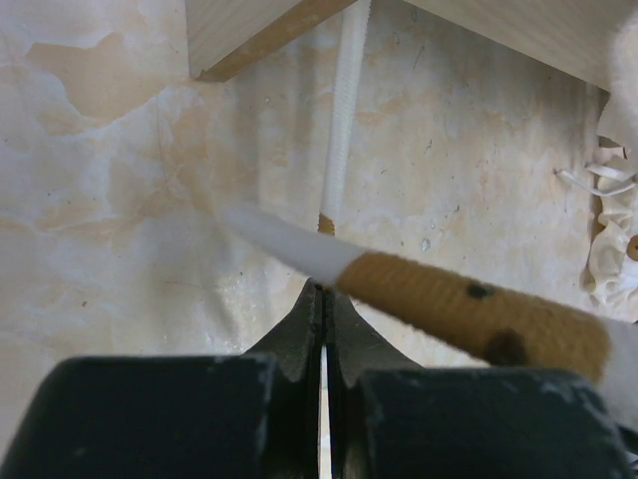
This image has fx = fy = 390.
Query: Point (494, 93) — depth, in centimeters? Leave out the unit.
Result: 30
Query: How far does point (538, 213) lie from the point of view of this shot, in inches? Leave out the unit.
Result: 14
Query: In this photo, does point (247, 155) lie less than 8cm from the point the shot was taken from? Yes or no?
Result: no
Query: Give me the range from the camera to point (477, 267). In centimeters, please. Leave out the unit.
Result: 30
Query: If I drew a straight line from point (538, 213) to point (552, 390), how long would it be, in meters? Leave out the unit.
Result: 0.38
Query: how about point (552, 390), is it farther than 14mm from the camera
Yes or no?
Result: yes
